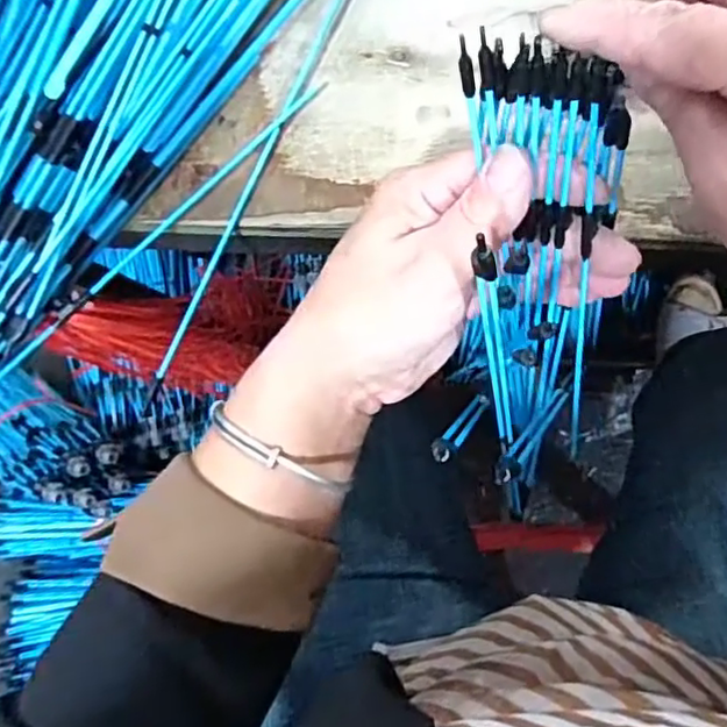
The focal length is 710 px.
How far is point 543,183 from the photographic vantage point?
234 millimetres

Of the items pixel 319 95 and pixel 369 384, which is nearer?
pixel 369 384

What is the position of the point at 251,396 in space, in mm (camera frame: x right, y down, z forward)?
(-38, 10, 263)

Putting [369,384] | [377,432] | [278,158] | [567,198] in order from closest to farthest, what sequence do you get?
[567,198] < [369,384] < [278,158] < [377,432]

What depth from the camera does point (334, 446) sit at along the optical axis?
0.274 meters

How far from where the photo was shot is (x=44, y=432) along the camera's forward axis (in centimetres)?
99.2

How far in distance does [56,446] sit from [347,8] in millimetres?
772

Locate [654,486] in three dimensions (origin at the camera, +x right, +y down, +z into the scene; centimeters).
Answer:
(19.6, 8.2, 46.1)

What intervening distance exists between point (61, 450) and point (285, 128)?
2.401ft

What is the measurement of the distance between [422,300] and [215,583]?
122mm

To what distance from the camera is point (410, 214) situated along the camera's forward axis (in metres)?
0.239

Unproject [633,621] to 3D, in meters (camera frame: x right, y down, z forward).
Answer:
(0.153, 0.145, 0.396)

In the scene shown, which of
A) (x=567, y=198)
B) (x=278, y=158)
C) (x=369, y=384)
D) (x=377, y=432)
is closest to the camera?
(x=567, y=198)

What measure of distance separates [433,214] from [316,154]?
0.118 metres

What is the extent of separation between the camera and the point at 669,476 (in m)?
0.455

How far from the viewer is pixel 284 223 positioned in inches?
13.17

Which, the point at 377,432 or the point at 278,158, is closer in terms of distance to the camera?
the point at 278,158

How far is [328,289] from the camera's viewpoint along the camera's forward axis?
0.246m

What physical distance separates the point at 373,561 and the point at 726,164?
1.052ft

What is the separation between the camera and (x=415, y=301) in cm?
24.1

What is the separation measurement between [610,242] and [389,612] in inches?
10.59

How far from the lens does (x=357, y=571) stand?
42.3 centimetres

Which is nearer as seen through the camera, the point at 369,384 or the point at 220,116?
the point at 369,384
